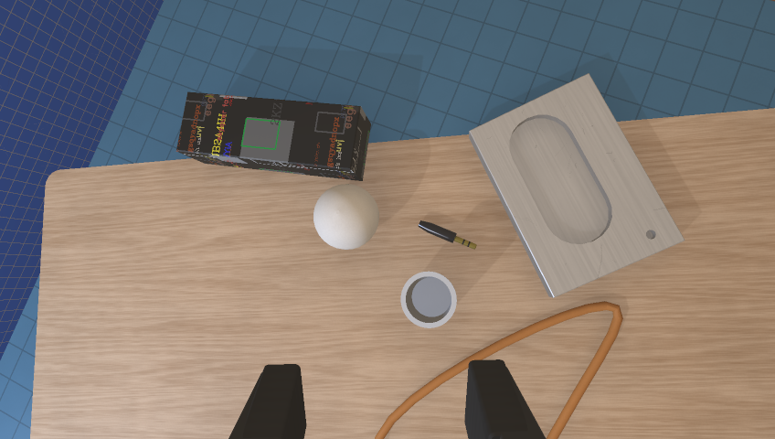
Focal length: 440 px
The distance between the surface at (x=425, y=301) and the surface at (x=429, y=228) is 1.8 inches.
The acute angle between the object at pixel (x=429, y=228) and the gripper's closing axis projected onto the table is 25°.
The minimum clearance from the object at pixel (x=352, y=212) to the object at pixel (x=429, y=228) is 1.0 inches.
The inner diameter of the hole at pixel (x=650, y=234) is 0.2 inches.
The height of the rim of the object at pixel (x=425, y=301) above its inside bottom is 1.0 inches.
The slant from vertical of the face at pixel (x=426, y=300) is 90°.
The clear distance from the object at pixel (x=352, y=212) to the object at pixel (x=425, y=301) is 1.4 inches.
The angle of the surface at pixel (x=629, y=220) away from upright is 90°.
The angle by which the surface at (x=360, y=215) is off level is 39°.
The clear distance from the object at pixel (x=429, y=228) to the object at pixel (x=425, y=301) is 0.8 inches.
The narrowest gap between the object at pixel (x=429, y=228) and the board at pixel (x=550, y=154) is 1.0 inches.
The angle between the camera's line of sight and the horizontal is 79°.
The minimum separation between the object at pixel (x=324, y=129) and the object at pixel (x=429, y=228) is 1.8 inches.
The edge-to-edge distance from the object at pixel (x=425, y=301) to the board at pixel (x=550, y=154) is 1.9 inches.
